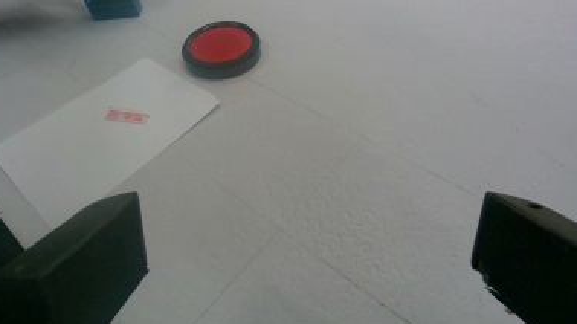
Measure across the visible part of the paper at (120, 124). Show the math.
Actual size ≈ 14.7 cm
Opposite edges: (19, 191), (187, 81)
Size in the image = √((187 - 19)² + (191 - 81)²) = 201 px
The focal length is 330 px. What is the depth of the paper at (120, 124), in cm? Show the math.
Depth = focal length × actual size / size in the image = 330 × 14.7 / 201 = 24.1 cm
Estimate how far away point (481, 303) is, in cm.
16.7
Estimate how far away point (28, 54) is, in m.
0.321
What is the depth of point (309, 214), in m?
0.203
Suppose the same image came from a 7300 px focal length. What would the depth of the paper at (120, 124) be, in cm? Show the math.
Depth = focal length × actual size / size in the image = 7300 × 14.7 / 201 = 533.9 cm
